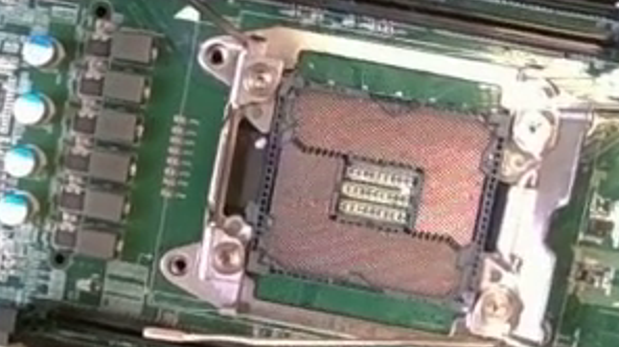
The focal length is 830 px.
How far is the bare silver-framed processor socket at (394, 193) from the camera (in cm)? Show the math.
Real span ≈ 8.4 cm
Opposite edges: (215, 161), (549, 221)
Span in the image = √((549 − 215)² + (221 − 161)²) = 339 px
Depth = focal length × real span ÷ span in the image = 830 × 8.4 ÷ 339 = 20.6 cm
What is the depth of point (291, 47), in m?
0.212
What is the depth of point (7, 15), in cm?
21.8
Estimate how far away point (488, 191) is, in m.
0.210
